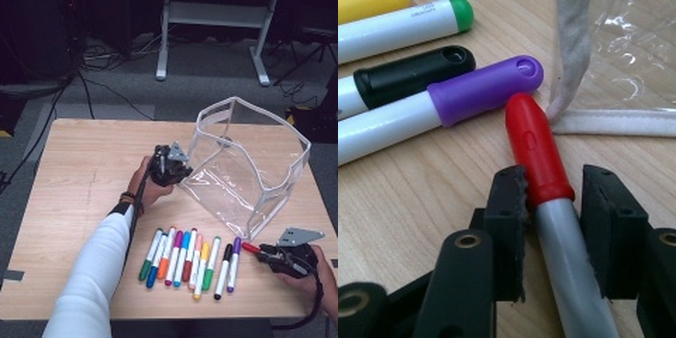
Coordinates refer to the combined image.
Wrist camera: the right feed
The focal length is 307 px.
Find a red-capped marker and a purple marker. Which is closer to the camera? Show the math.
Red-capped marker: at (540, 158), depth ≈ 9.2 cm
Purple marker: at (485, 88), depth ≈ 12.4 cm
Depths: 9.2 < 12.4
Closer to the camera: red-capped marker
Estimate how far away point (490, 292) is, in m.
0.052
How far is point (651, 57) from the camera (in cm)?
14.7
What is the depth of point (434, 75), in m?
0.126
